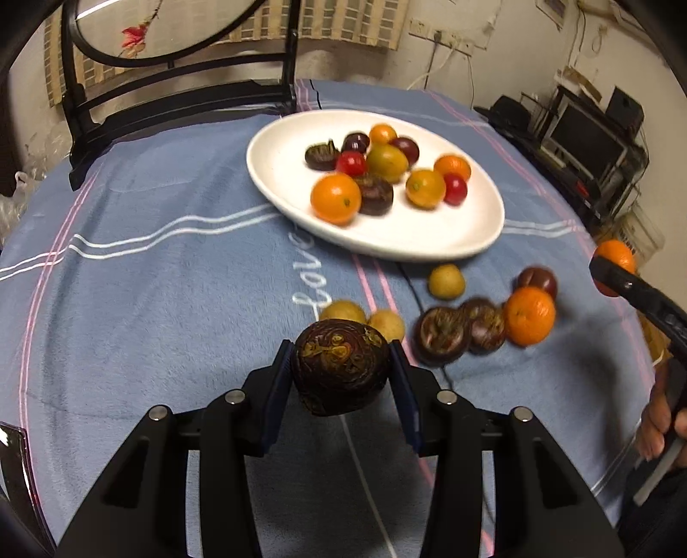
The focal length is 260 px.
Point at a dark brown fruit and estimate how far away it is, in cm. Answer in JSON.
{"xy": [340, 367], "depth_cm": 9.5}
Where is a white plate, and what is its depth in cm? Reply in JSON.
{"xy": [429, 240], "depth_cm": 21.0}
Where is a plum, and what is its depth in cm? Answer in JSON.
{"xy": [537, 279], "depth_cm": 17.3}
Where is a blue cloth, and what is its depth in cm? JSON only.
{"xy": [171, 309], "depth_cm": 14.7}
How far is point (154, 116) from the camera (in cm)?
25.2
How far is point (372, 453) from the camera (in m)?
0.120
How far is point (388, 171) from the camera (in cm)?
22.9
